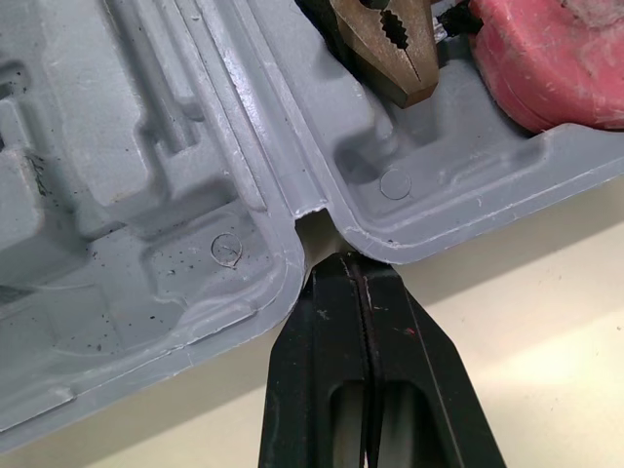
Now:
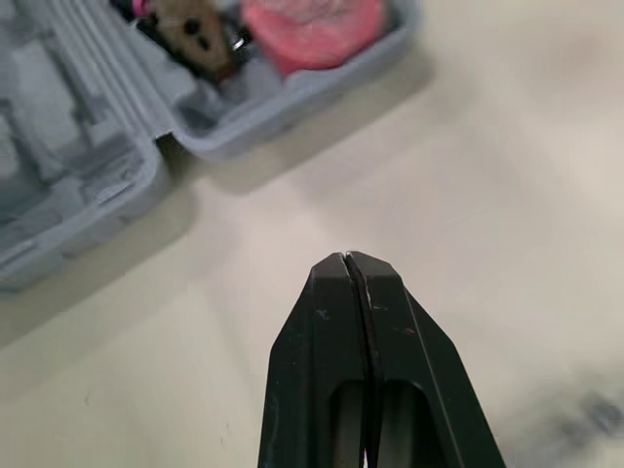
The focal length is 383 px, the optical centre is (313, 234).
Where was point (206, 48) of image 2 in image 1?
[396, 42]
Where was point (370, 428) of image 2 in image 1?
on the gripper
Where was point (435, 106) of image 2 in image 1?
out of view
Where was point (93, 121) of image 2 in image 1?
[172, 143]
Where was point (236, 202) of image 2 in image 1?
hidden
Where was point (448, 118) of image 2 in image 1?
out of view
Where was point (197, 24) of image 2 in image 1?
out of view
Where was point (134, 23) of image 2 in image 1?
out of view
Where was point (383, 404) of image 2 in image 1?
on the gripper
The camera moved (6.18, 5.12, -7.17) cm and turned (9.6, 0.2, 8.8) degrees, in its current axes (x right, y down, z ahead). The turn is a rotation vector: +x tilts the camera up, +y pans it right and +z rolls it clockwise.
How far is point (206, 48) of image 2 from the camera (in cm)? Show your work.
Match in image 1: (396, 42)
Lens distortion: small
Corrected for the turn = (396, 42) rotated by (-9.6, -0.2, -8.8) degrees = (365, 107)
Shift in x = 365 − 206 = 159 px
Pixels from centre = 365 − 313 = 52 px
Depth = (focal length × move right − pixels from centre × move ahead) ÷ shift = (383 × 6.18 − 52 × (-7.17)) ÷ 159 = (2366.94 − (-372.84)) ÷ 159 = 2739.78 ÷ 159 = 17.2 cm
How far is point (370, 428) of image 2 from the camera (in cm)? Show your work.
Match in image 1: it moves with the camera, so can't triangulate
Depth ≈ 6.1 cm
